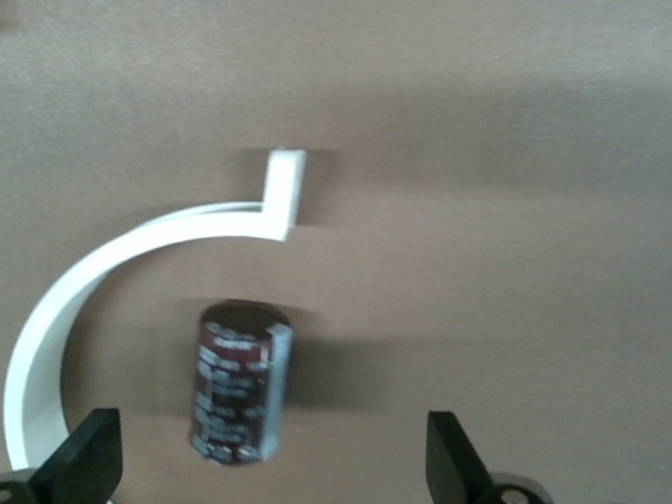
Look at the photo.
Q1. Lining up with the white curved plastic strip — what's the left/right and up/down move for the gripper? Answer in a sentence.
A1. Centering the claw on the white curved plastic strip means moving it 70 millimeters to the left and 39 millimeters up.

Q2. What three-part shift, in the hand's frame, reaches the dark cylindrical electrolytic capacitor? Answer in a sentence.
A2. For the jaws to reach the dark cylindrical electrolytic capacitor, they need to travel 10 millimeters to the left, 20 millimeters up and 5 millimeters back.

